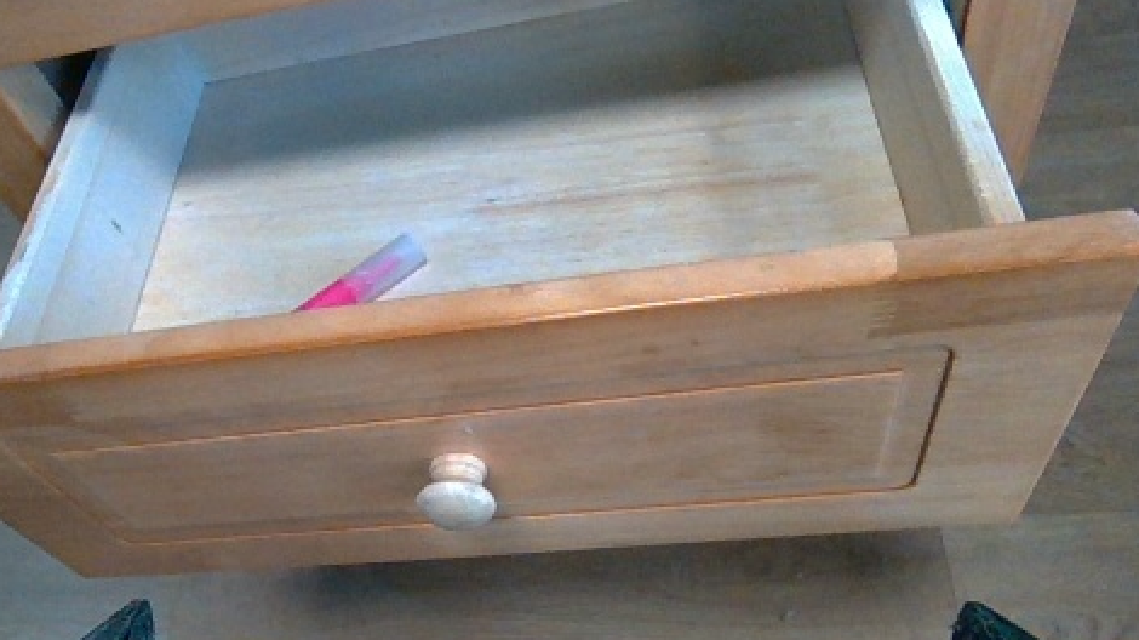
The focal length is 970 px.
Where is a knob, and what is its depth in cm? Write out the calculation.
Position in the image: (456, 500)
Endpoints: (456, 454), (456, 529)
Size in the image = 529 - 454 = 75 px
Real size ≈ 2.4 cm
Distance from the camera = focal length * real size / size in the image = 970 * 2.4 / 75 = 31.0 cm
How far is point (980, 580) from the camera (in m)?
0.582
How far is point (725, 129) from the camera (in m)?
0.422
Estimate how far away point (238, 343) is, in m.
0.271
